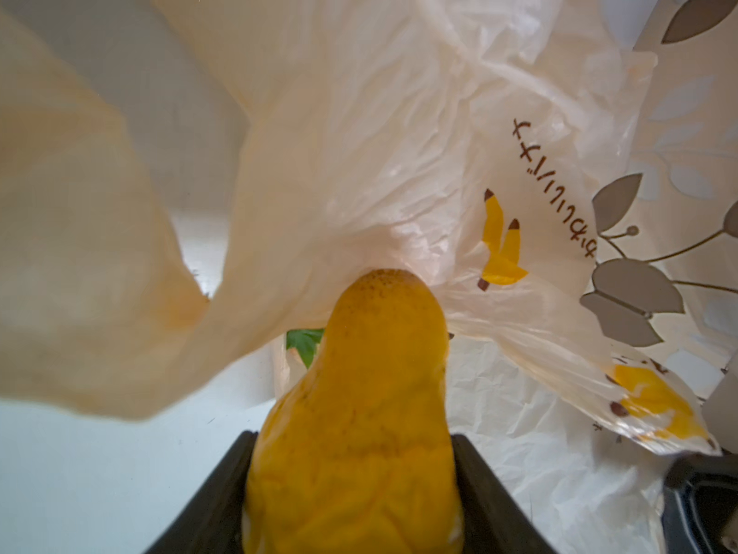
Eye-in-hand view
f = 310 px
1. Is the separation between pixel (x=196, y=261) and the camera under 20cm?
yes
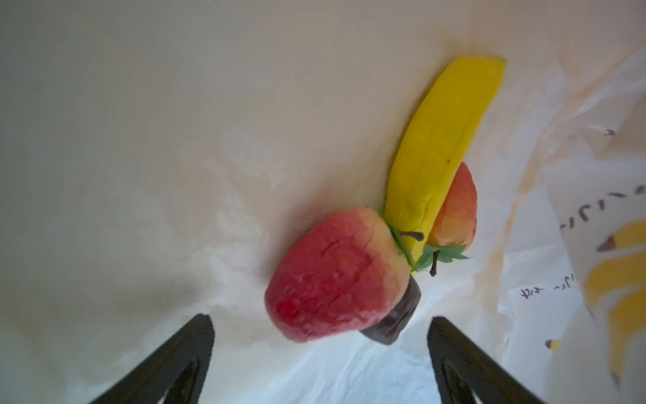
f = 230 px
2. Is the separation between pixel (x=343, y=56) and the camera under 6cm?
no
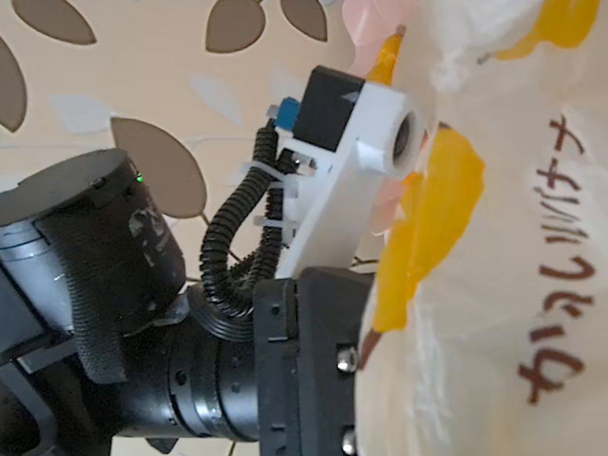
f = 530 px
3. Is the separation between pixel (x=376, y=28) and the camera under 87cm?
yes
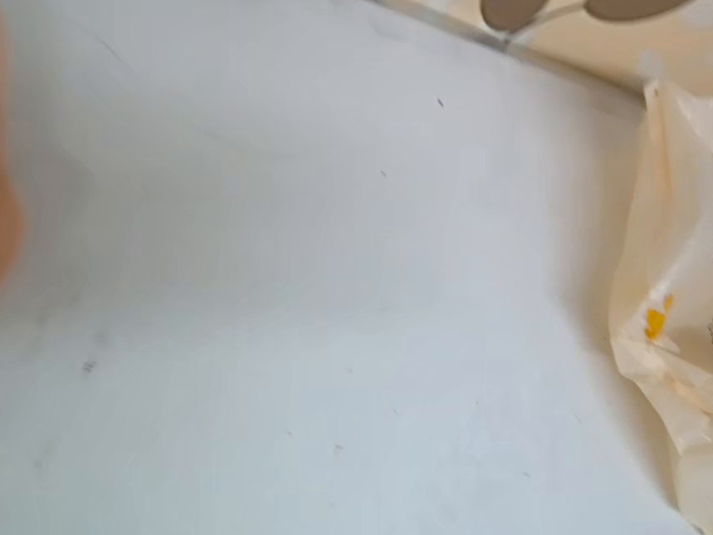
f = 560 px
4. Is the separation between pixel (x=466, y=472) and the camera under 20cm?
no
